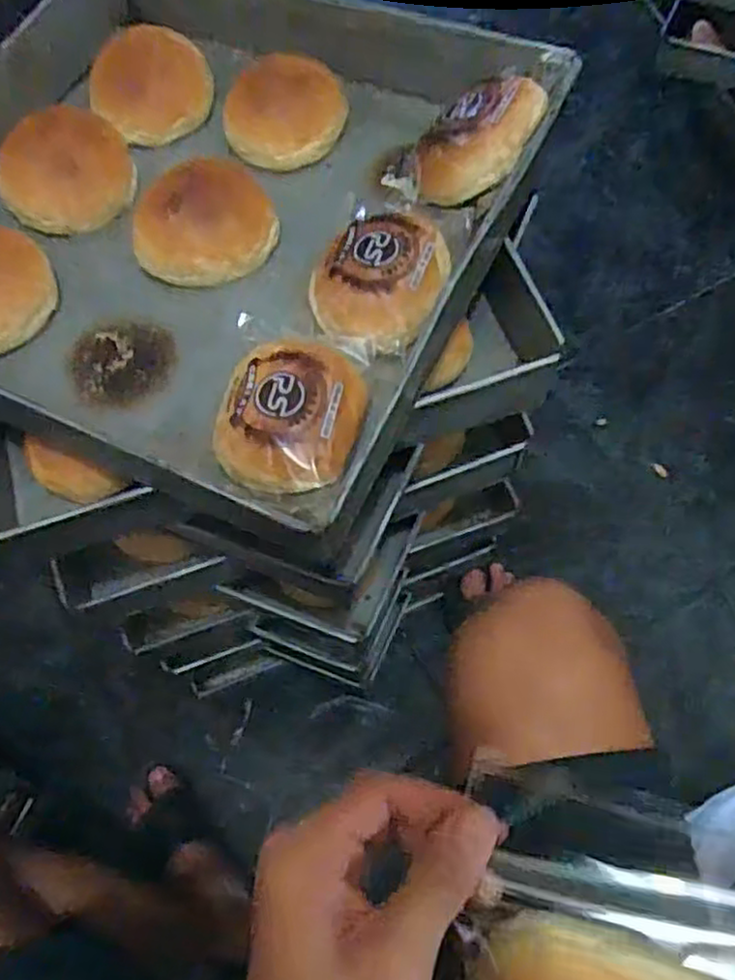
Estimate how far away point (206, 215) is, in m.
0.488
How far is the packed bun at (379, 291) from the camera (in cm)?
47.1
